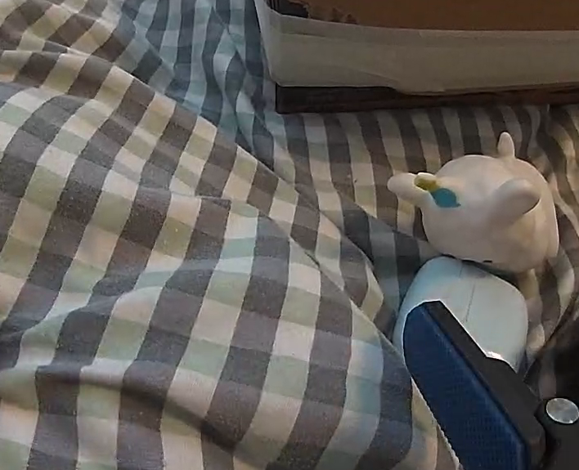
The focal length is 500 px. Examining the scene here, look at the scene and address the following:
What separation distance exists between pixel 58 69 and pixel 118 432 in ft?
0.405

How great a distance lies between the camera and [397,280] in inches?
7.44

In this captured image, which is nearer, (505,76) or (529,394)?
(529,394)

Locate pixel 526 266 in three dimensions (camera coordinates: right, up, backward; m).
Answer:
(0.091, -0.015, -0.177)

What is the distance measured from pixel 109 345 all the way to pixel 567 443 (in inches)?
3.51

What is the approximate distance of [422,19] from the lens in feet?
0.583

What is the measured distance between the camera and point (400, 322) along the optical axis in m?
0.167

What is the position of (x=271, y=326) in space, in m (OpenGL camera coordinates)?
(-0.004, -0.023, -0.123)

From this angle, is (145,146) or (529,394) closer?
(529,394)

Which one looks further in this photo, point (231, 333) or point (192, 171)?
point (192, 171)

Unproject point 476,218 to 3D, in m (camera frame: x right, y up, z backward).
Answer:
(0.063, 0.004, -0.161)

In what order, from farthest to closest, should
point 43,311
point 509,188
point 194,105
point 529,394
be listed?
point 194,105, point 509,188, point 43,311, point 529,394

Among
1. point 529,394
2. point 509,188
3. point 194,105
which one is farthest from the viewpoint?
point 194,105

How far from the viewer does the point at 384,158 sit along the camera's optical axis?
22.0 cm

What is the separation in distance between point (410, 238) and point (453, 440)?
0.355 ft

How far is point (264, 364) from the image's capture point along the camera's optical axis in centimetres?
11.5

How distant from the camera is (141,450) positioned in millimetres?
93

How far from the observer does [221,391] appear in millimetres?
106

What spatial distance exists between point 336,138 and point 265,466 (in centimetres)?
15.1

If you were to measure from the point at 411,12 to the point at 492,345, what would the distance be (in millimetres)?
123

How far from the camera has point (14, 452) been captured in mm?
80

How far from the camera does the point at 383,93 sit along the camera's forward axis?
0.223 metres
